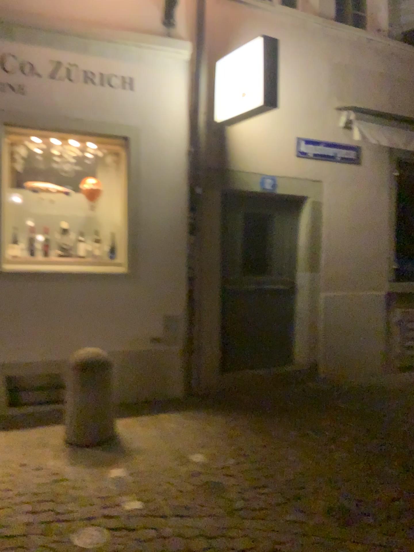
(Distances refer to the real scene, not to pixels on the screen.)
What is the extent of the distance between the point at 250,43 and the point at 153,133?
1.18 m

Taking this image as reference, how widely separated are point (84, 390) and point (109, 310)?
99cm

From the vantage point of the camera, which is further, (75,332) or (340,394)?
(340,394)

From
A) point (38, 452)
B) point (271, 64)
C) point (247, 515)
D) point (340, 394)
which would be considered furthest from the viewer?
point (340, 394)

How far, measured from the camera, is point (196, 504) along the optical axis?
270 centimetres

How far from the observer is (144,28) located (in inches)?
172

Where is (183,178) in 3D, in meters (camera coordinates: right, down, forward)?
(-0.22, -0.90, 4.58)

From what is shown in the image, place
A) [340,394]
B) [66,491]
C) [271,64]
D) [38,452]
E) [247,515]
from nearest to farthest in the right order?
[247,515]
[66,491]
[38,452]
[271,64]
[340,394]

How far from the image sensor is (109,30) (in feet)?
14.0

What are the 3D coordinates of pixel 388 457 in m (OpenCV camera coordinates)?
(1.31, 1.35, 3.35)

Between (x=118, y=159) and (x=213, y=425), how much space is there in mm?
2553

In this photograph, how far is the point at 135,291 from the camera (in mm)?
4414

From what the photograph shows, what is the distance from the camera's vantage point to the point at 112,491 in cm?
281

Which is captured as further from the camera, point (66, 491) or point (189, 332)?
point (189, 332)

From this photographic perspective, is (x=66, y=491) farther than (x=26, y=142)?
No

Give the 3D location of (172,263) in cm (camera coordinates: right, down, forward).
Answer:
(-33, -7, 456)

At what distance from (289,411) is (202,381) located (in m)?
0.99

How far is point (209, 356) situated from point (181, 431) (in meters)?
1.24

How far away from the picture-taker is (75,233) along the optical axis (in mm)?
4719

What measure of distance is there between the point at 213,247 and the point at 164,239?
57 cm

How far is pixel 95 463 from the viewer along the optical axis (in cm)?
314

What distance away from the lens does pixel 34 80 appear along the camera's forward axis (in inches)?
159

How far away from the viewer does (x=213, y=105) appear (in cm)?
436
